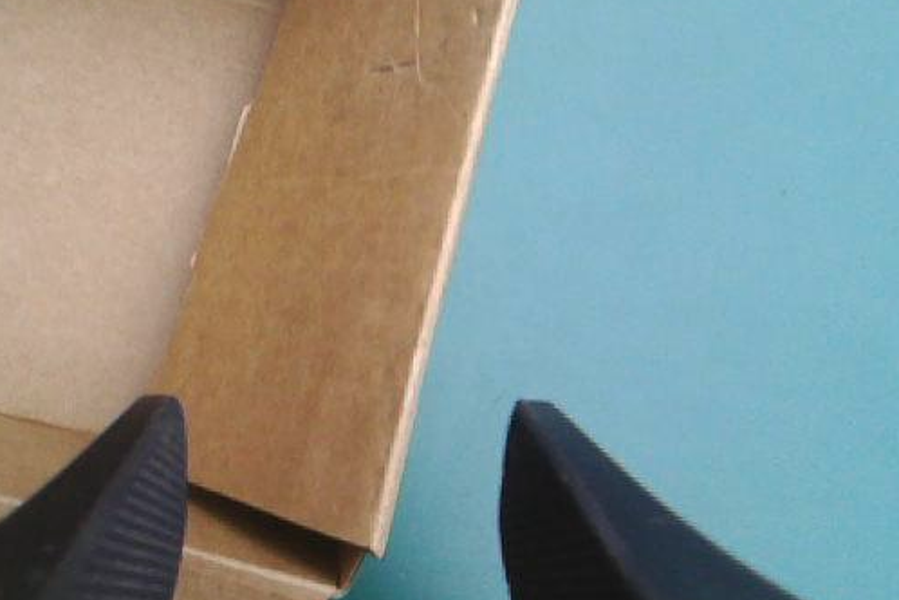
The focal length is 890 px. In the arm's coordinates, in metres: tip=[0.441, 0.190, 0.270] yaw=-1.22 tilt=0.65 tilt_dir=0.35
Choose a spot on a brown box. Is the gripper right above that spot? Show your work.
Brown box: pixel (121, 107)
Where the gripper would land: (336, 475)
Offset right in the picture: about -0.079 m
Offset up in the picture: about 0.128 m
Picture right, in the arm's axes = (cos(yaw), sin(yaw)) = (cos(-1.22), sin(-1.22)) = (0.344, -0.939)
Picture up, in the arm's axes = (-sin(yaw), cos(yaw)) = (0.939, 0.344)
Move = offset right * picture right + offset up * picture up = -0.079 * (0.344, -0.939) + 0.128 * (0.939, 0.344) = (0.093, 0.118) m
Target = tip + move = (0.441, 0.190) + (0.093, 0.118) = (0.534, 0.308) m
Distance to move = sqrt(0.093^2 + 0.118^2) = 0.150 m
Lined up (within 0.02 m)? 0.150 >= 0.02, so no
